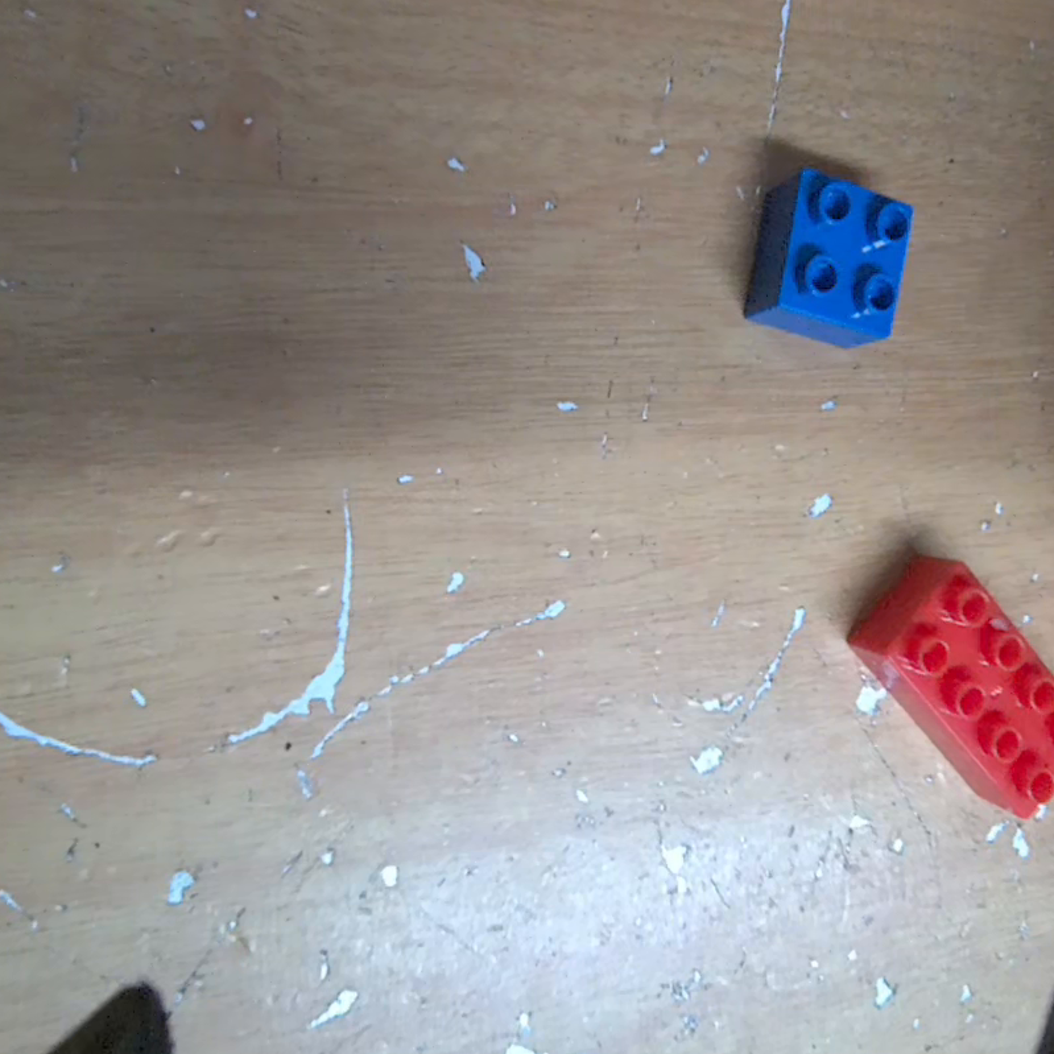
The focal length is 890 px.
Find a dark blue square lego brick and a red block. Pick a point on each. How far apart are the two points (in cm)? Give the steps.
Dark blue square lego brick: pixel (833, 231), depth ~ 21.8 cm
Red block: pixel (938, 643), depth ~ 23.1 cm
Offset in the image plane ~ 10.1 cm
Depth offset = 23.1 - 21.8 = 1.3 cm
Total distance = sqrt(offset in the image plane**2 + depth offset**2) = sqrt(10.1**2 + 1.3**2) = 10.2 cm
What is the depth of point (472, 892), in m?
0.222
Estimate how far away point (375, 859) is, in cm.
21.5
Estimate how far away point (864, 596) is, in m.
0.249
